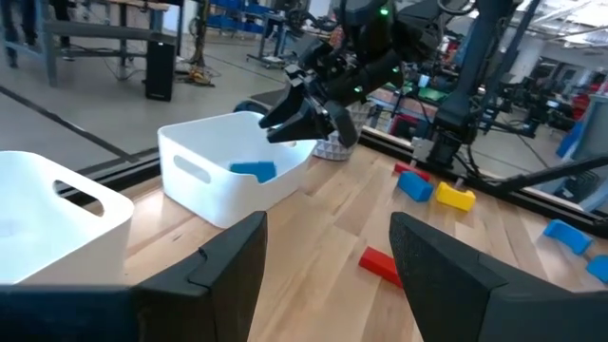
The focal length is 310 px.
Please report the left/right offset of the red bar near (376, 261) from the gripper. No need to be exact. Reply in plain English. Taken left-right from the claw, the red bar near (376, 261) is located 7 cm to the right.
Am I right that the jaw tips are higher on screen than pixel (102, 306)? Yes.
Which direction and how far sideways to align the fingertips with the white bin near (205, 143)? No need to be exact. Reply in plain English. Lining my fingers up with the white bin near (205, 143) takes a sideways move of 15 cm to the left.
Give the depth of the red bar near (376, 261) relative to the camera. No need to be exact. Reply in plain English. Judging by eye, the red bar near (376, 261) is 36 cm from the camera.
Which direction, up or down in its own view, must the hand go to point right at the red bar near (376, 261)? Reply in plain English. In the camera picture, the jaws need to travel toward the red bar near (376, 261) by going down.
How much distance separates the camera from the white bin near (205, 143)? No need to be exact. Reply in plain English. The camera is separated from the white bin near (205, 143) by 44 cm.
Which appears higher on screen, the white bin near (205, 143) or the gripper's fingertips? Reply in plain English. In the image, the white bin near (205, 143) appears higher than the gripper's fingertips.
